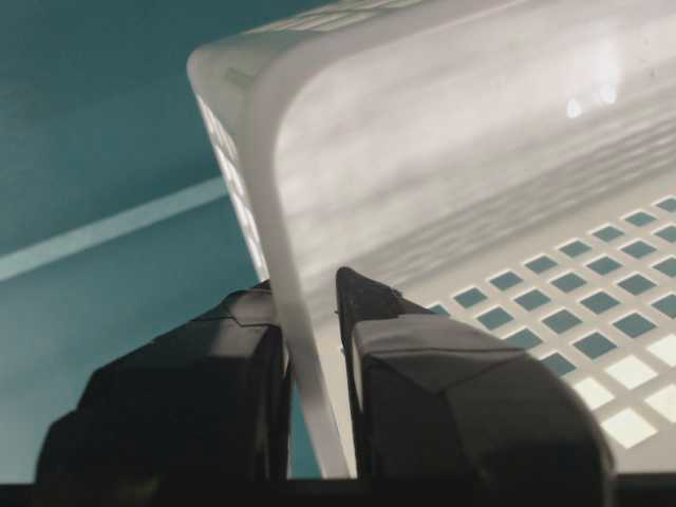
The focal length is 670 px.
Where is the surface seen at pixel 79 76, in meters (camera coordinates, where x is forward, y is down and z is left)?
(0.359, -0.092, 0.132)

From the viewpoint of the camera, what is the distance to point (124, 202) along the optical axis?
0.39m

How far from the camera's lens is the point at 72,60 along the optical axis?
0.35 m

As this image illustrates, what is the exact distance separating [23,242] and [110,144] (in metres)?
0.07

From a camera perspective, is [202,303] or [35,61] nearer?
[35,61]

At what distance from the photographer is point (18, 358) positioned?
1.318 feet

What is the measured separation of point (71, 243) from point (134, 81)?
10.0cm

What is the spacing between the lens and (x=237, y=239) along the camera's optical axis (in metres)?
0.43

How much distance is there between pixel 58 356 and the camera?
41.2cm

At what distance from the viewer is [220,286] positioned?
44.1cm

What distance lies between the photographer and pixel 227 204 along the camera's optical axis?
422mm

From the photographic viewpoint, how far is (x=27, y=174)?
366 mm

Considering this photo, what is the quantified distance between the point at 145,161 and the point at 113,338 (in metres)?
0.12

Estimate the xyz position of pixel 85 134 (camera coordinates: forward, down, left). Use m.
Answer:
(0.371, -0.063, 0.133)

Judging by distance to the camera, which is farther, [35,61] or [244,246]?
[244,246]

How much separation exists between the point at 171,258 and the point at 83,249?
53 millimetres

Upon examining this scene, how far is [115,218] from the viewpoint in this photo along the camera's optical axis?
395 mm

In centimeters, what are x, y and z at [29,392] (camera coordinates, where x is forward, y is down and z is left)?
(41.2, 8.8, 18.3)

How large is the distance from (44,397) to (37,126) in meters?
0.17

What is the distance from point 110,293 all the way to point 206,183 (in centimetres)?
8.9
